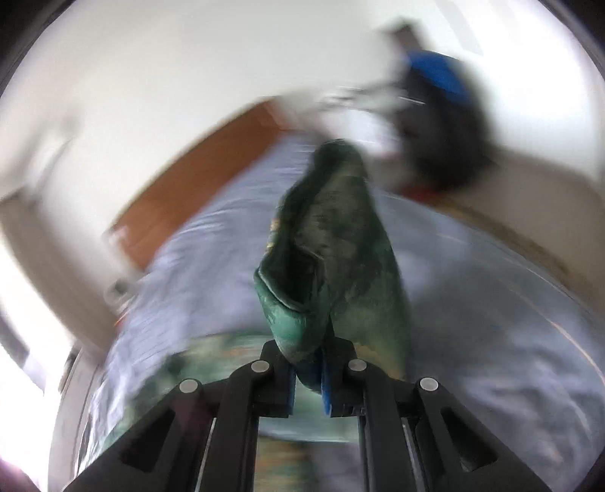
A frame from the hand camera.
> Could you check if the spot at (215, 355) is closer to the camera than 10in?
no
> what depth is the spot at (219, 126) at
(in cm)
143.7cm
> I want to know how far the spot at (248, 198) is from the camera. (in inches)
53.8in
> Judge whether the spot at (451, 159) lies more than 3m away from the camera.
no
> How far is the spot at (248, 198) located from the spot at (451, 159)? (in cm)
135.0cm
